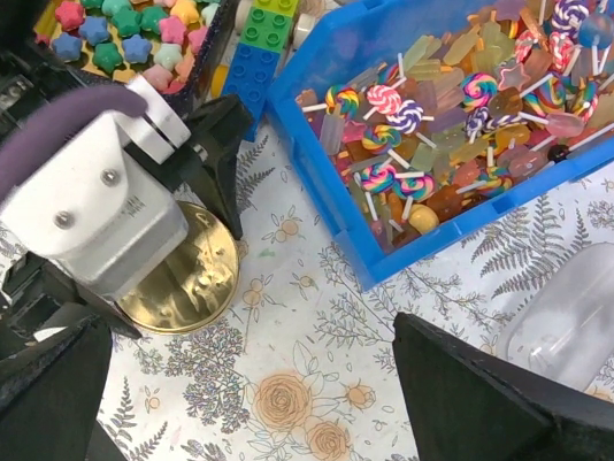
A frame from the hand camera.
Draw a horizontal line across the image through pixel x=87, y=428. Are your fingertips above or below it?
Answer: Above
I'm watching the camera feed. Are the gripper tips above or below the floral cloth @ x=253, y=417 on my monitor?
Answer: Above
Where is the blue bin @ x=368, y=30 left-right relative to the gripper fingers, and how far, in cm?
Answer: Right by 7.3 cm
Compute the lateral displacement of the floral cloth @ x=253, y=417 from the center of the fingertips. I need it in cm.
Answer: Right by 0.1 cm
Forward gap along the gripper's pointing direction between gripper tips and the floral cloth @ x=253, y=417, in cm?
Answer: 6.1 cm
